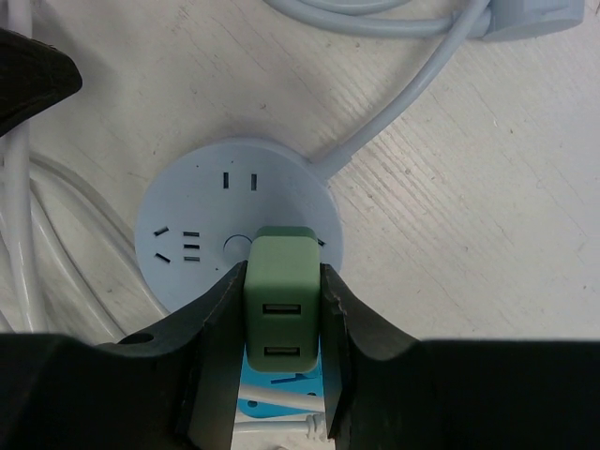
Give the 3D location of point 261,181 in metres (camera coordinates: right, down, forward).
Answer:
(-0.018, -0.022, 0.165)

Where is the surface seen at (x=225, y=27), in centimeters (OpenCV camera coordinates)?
(-3.5, -9.5, 17.1)

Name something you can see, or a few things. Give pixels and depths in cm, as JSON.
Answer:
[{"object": "round light-blue power socket", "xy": [202, 201], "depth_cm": 16.8}, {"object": "green USB charger plug", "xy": [282, 304], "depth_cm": 12.2}]

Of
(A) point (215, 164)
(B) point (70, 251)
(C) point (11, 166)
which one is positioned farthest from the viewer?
(B) point (70, 251)

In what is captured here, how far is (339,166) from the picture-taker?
19.1cm

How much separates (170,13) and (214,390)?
0.557ft

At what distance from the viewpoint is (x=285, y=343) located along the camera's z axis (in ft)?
0.41

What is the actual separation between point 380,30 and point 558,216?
0.14 metres

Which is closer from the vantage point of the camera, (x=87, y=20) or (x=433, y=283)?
(x=87, y=20)

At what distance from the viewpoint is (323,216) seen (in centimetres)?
17.0

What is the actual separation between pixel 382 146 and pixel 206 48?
0.10 meters

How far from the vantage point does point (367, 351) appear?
0.215 feet

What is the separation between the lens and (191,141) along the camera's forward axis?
18.7 centimetres

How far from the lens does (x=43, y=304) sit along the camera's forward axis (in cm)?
21.5

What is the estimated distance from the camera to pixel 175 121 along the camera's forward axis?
18.4 cm

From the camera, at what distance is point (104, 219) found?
20.0cm

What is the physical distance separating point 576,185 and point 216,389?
0.21 metres

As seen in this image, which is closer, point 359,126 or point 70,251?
point 359,126
